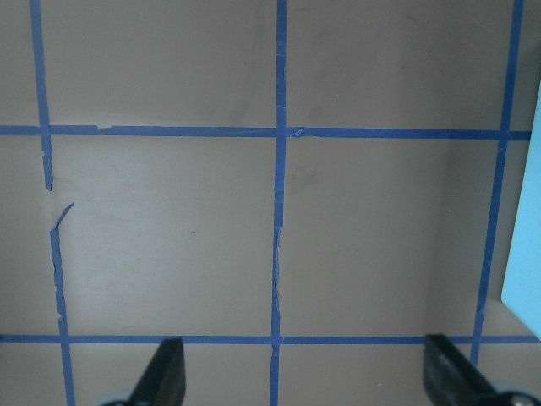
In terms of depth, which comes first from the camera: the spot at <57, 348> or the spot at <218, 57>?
The spot at <218, 57>, I think.

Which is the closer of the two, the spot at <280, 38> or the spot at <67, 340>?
Going with the spot at <280, 38>.

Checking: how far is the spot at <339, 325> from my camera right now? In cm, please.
Its depth is about 45.8 centimeters.

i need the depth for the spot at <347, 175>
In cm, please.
42.2 centimeters.

